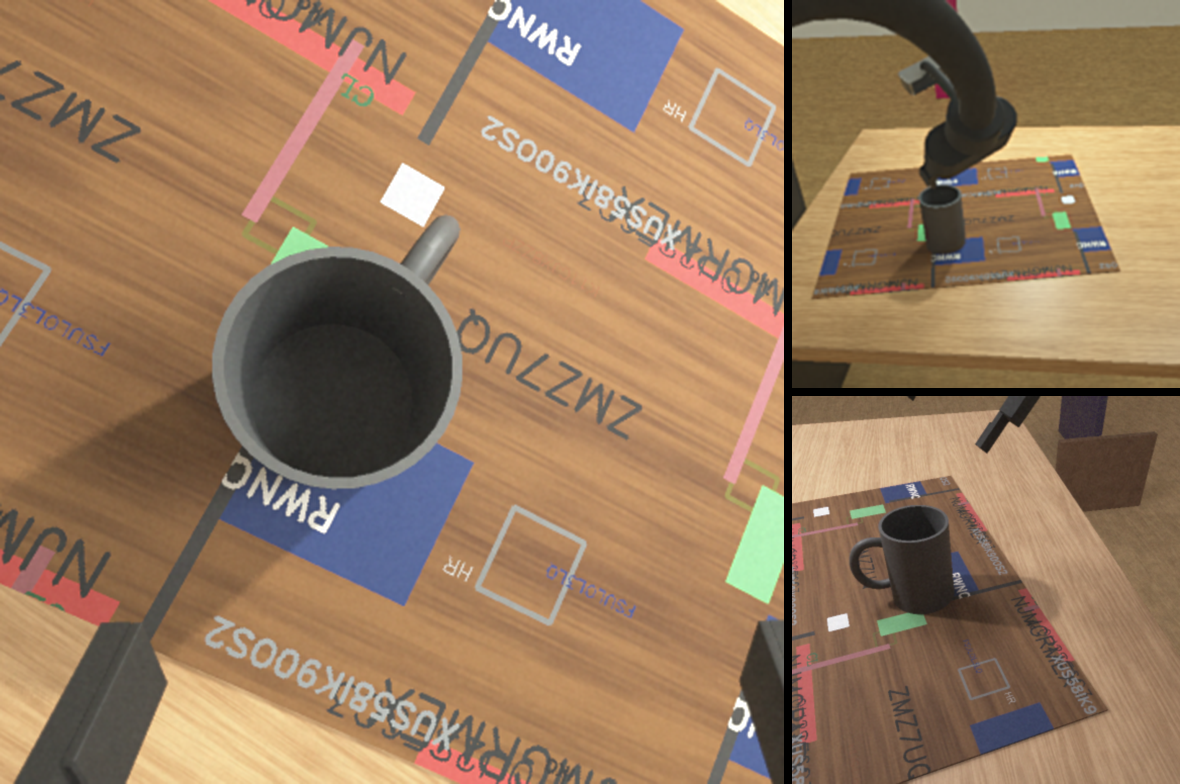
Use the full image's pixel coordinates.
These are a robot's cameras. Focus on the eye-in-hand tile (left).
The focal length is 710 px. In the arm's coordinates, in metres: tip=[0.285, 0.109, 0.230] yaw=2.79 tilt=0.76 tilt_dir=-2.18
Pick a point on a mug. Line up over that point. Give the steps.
Mug: at (341, 361)
Where the gripper would land if it went straight down: (372, 554)
Gap right in the image: about -0.014 m
Gap up in the image: about 0.079 m
Image right, in the arm's axes = (cos(yaw), sin(yaw)) = (cos(2.79), sin(2.79)) = (-0.939, 0.344)
Image up, in the arm's axes = (-sin(yaw), cos(yaw)) = (-0.344, -0.939)
Move = gap right * image right + gap up * image up = -0.014 * (-0.939, 0.344) + 0.079 * (-0.344, -0.939) = (-0.014, -0.079) m
Target = tip + move = (0.285, 0.109) + (-0.014, -0.079) = (0.271, 0.030) m
Distance to move = sqrt((-0.014)^2 + (-0.079)^2) = 0.080 m
Lined up before the move (within 0.02 m)? 0.080 >= 0.02, so no
